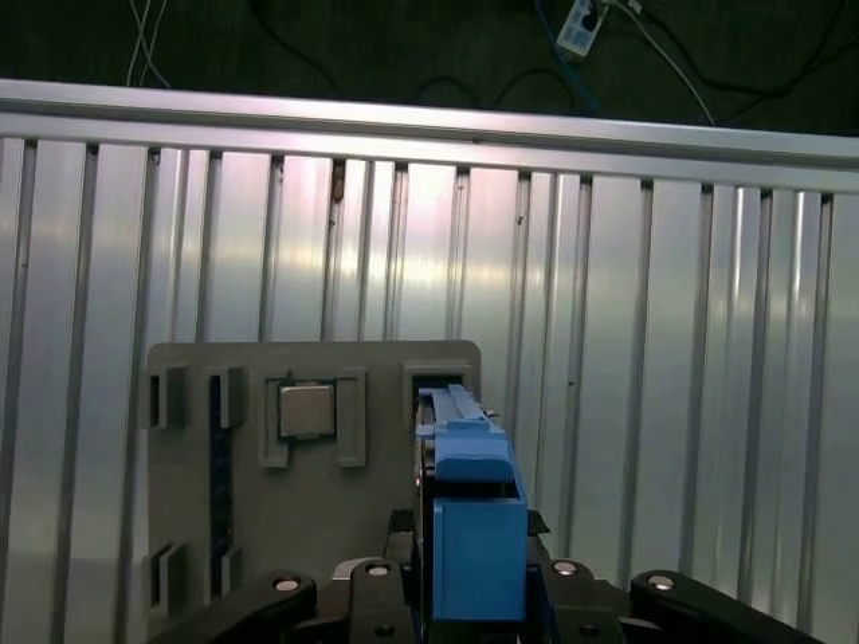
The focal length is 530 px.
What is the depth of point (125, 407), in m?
0.337
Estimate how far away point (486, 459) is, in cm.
12.3
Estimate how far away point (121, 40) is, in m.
1.198
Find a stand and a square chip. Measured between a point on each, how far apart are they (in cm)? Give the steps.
Stand: pixel (189, 470), depth ≈ 32.8 cm
Square chip: pixel (306, 409), depth ≈ 32.1 cm
Offset in the image plane ≈ 8.4 cm
Depth offset = 32.8 - 32.1 = 0.7 cm
Total distance = sqrt(offset in the image plane^2 + depth offset^2) = sqrt(8.4^2 + 0.7^2) = 8.4 cm
